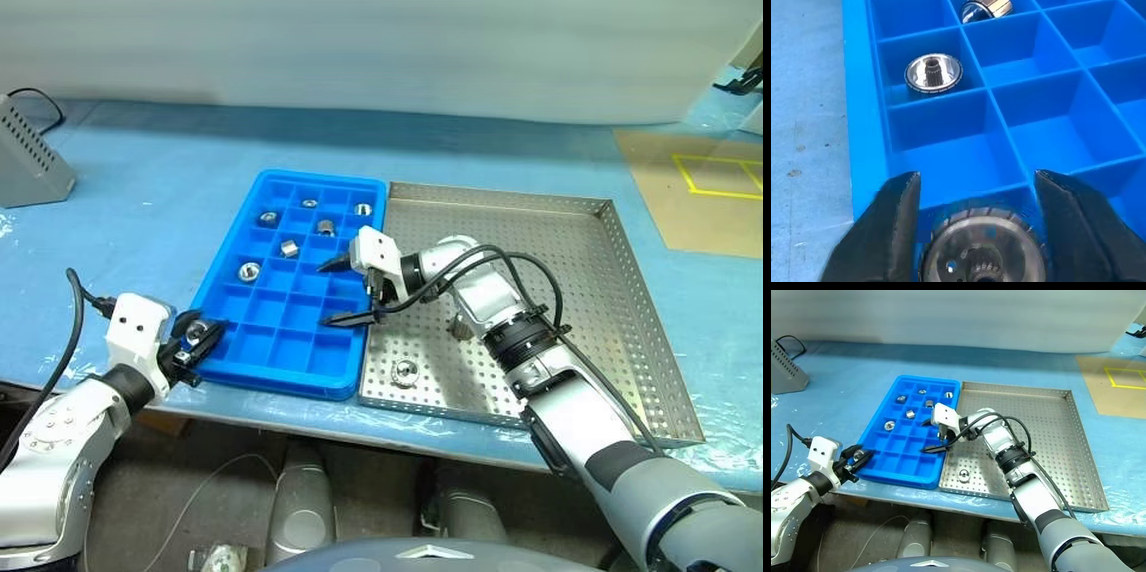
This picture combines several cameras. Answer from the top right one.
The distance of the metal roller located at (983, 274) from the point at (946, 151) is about 9.8 cm.
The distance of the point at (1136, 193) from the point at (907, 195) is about 10.6 cm.
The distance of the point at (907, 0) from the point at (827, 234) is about 16.8 cm.
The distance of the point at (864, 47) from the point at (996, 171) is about 9.3 cm.
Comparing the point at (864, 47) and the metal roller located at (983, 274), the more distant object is the point at (864, 47).
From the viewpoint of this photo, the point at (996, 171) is 16.7 cm away.
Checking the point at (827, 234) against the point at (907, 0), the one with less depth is the point at (827, 234).
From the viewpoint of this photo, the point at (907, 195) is 9.0 cm away.
